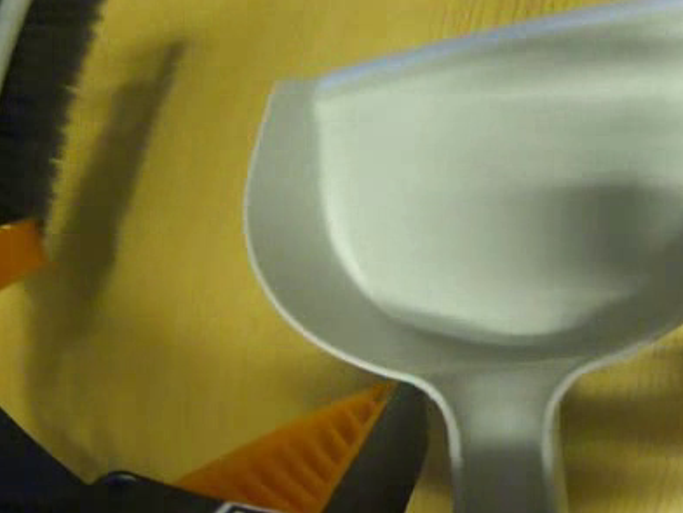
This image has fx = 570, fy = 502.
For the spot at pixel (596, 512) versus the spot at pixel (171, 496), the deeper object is the spot at pixel (596, 512).
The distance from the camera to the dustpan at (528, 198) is 18.1 centimeters.
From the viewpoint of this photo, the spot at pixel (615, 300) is 15.9 centimeters away.
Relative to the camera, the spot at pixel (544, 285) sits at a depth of 17.2 centimeters.
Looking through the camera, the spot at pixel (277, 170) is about 21.5 centimeters away.
